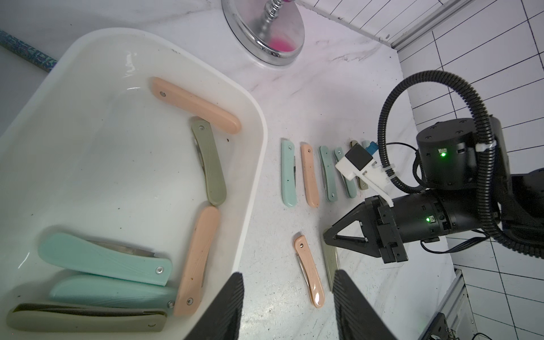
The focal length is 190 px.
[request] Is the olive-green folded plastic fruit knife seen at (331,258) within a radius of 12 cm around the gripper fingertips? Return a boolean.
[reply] False
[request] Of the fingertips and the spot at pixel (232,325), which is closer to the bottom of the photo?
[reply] The spot at pixel (232,325)
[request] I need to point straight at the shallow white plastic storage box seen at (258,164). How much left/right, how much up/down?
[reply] Left: 2.3 cm, then up: 0.1 cm
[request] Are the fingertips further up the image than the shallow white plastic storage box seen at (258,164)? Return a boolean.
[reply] False
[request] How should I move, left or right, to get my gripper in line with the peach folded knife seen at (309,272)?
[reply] Right
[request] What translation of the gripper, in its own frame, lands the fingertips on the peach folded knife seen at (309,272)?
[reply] Right: 4.3 cm, then down: 16.4 cm, then forward: 12.5 cm
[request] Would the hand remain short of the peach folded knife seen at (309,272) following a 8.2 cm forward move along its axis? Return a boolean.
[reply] True
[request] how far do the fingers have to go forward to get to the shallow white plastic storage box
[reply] ~12.3 cm
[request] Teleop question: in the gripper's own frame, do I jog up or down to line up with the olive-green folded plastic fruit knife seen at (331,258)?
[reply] Down
